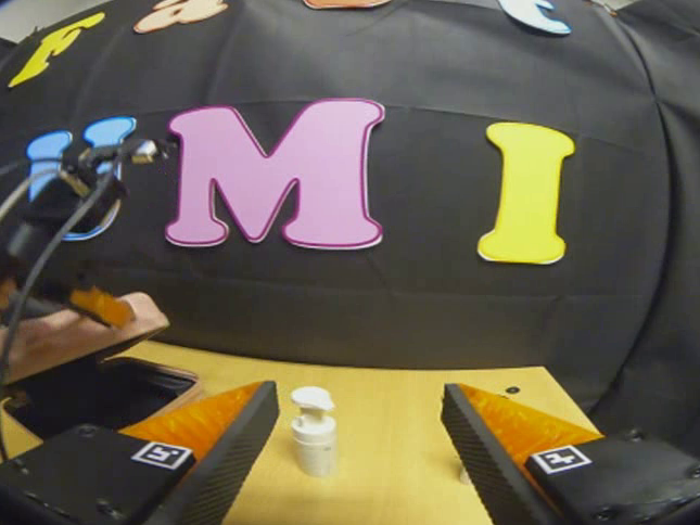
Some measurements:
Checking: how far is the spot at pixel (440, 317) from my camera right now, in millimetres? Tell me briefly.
I'd say 539 mm.
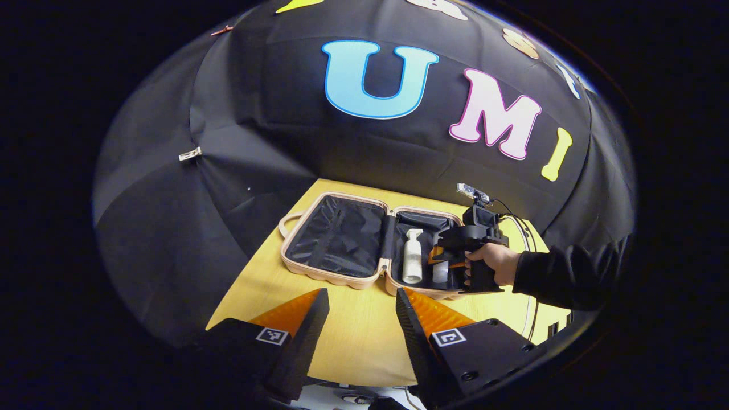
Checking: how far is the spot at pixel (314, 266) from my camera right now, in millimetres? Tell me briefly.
I'd say 369 mm.
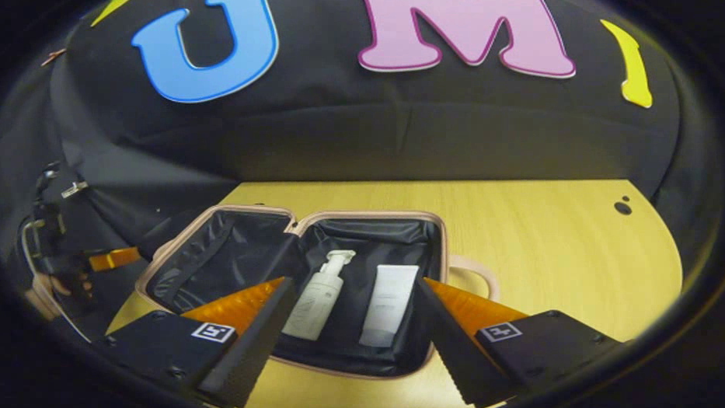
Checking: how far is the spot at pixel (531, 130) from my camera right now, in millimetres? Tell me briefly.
I'd say 334 mm.
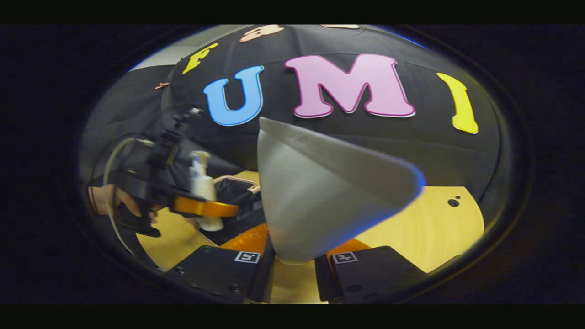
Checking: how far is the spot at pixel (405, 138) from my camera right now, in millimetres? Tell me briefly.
I'd say 300 mm.
